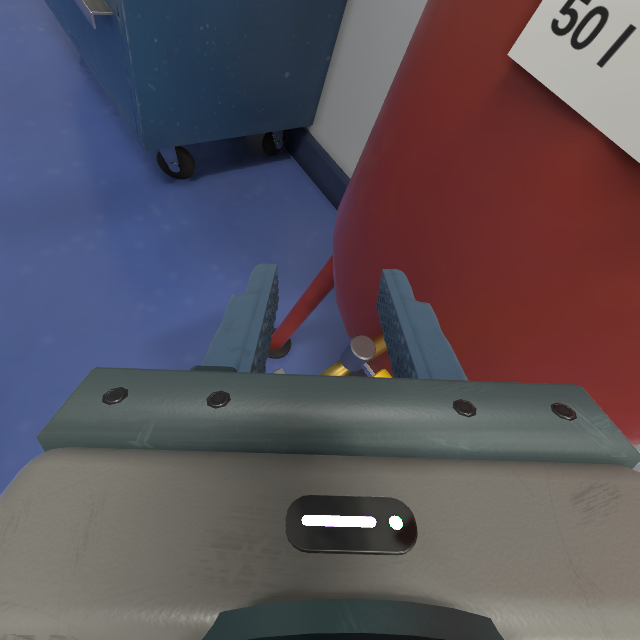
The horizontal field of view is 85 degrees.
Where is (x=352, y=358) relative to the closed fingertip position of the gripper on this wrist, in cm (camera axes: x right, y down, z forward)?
(1.9, 4.3, 8.1)

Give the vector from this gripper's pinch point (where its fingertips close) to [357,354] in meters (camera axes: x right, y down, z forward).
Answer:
(0.022, 0.040, 0.076)

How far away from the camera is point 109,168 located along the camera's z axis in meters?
0.86

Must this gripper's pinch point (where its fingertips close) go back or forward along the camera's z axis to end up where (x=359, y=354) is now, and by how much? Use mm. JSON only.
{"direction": "forward", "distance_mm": 77}

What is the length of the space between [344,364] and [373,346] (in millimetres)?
26

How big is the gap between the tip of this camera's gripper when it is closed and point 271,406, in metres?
0.10

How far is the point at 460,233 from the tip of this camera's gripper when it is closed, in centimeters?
9.4

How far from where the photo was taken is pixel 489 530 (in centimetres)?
5.1

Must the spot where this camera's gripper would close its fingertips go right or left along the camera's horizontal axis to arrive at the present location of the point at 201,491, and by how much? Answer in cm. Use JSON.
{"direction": "left", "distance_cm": 2.2}

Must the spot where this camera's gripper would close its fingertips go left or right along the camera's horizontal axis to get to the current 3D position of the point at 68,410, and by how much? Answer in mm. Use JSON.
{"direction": "left", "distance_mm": 52}

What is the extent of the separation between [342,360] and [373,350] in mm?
25

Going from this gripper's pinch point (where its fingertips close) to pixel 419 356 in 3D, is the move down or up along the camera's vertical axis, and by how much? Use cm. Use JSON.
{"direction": "down", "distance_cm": 2.7}

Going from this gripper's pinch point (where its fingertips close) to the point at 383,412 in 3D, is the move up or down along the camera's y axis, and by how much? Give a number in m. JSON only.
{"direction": "down", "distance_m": 0.035}

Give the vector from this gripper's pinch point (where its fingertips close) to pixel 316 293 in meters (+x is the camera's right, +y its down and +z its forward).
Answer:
(-0.009, -0.025, 0.378)

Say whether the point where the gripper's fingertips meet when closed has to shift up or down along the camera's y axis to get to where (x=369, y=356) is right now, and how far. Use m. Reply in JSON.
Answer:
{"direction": "down", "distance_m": 0.041}

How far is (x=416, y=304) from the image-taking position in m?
0.13

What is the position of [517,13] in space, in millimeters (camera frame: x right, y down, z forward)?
(85, -133, 151)

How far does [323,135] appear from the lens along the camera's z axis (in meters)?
0.96

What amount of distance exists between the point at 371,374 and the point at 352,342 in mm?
26

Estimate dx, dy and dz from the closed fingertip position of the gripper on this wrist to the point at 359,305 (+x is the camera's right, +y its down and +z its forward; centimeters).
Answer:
(3.1, 0.3, 14.9)
